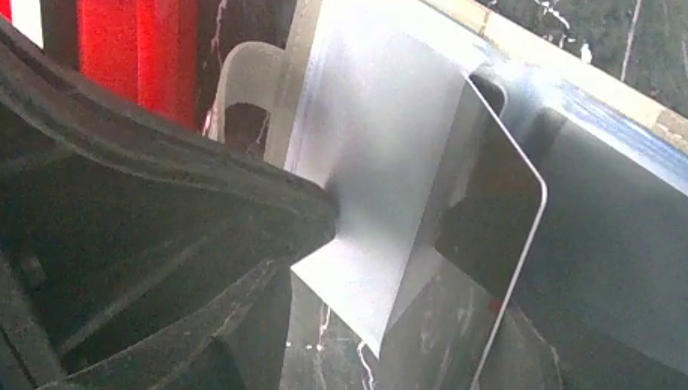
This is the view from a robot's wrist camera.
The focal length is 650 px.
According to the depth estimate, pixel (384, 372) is 18.0 cm from the camera.
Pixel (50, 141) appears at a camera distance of 11.5 cm.
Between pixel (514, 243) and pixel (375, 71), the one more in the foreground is pixel (514, 243).
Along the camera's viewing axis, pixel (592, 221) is 13.3 cm out.
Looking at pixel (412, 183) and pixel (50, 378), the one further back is pixel (412, 183).
